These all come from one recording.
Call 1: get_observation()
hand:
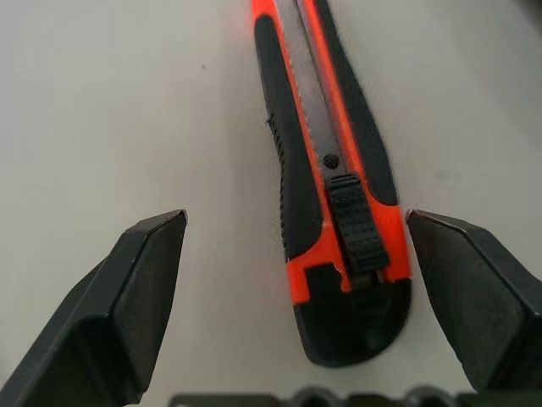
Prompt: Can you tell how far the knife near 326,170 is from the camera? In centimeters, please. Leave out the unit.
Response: 10.8

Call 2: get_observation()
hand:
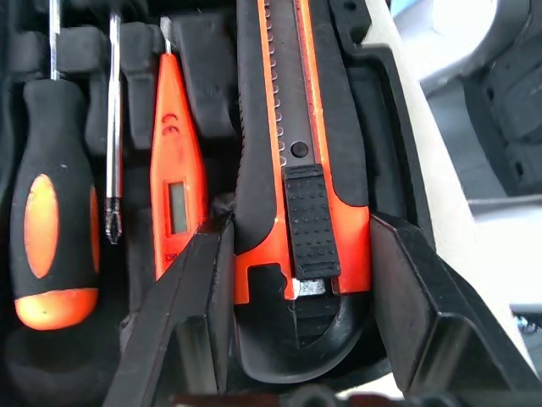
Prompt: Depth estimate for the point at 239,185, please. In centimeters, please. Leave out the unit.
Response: 10.2

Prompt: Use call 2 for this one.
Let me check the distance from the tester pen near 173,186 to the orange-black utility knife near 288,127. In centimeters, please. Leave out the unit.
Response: 4.0

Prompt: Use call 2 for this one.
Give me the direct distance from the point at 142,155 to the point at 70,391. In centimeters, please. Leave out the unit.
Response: 7.5

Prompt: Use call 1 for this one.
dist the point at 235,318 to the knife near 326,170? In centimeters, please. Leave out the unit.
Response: 5.5

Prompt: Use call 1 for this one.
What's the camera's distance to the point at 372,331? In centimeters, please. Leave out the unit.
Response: 9.6

